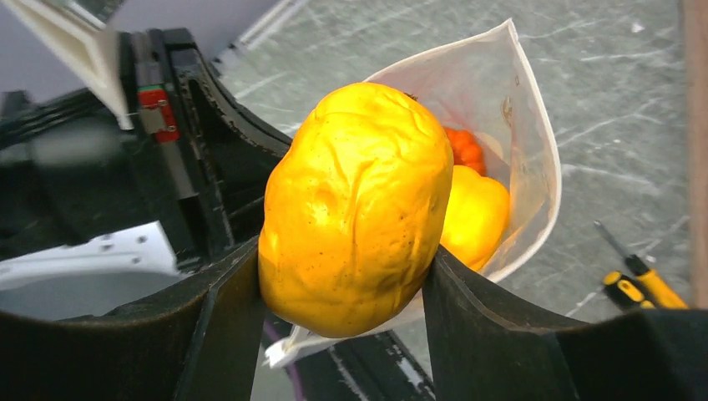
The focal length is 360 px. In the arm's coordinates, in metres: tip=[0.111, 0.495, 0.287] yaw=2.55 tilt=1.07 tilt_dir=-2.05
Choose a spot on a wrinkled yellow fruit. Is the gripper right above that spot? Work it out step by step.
Wrinkled yellow fruit: at (356, 205)
Where the gripper would land: (346, 244)
Offset right in the image ~ 0.016 m
Offset up in the image ~ 0.007 m
Image right, in the arm's axes = (cos(yaw), sin(yaw)) = (cos(2.55), sin(2.55)) = (-0.830, 0.558)
Image up, in the arm's axes = (-sin(yaw), cos(yaw)) = (-0.558, -0.830)
Move = offset right * image right + offset up * image up = 0.016 * (-0.830, 0.558) + 0.007 * (-0.558, -0.830) = (-0.017, 0.003) m
Goal = tip + move = (0.111, 0.495) + (-0.017, 0.003) = (0.094, 0.498) m
Distance to move = sqrt((-0.017)**2 + 0.003**2) = 0.017 m
Lined up (within 0.02 m)? 0.017 < 0.02, so yes
